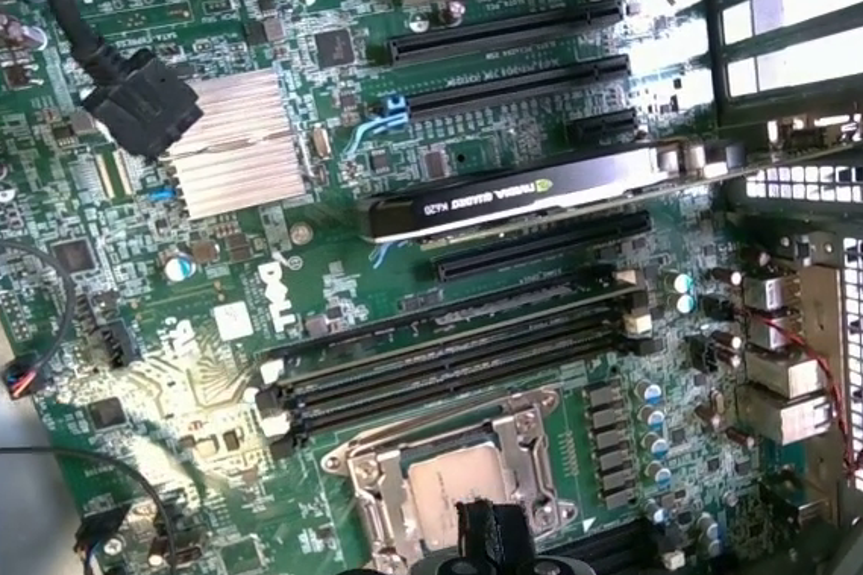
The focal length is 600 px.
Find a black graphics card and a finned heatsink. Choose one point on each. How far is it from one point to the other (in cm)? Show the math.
Black graphics card: at (537, 196), depth ≈ 16.7 cm
Finned heatsink: at (238, 137), depth ≈ 20.5 cm
Difference in the image plane ≈ 10.0 cm
Depth difference = 20.5 - 16.7 = 3.8 cm
Straight-line distance = sqrt(difference in the image plane^2 + depth difference^2) = sqrt(10.0^2 + 3.8^2) = 10.7 cm
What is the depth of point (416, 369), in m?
0.240
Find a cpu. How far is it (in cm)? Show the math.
Pixel: (448, 489)
Edges: (416, 508), (505, 483)
Apparent span = sqrt((505 - 416)^2 + (508 - 483)^2) = 92 px
Real span ≈ 3.9 cm
Distance = focal length * real span / apparent span = 600 * 3.9 / 92 = 25.4 cm
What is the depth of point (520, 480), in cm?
25.8
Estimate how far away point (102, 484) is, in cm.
22.8
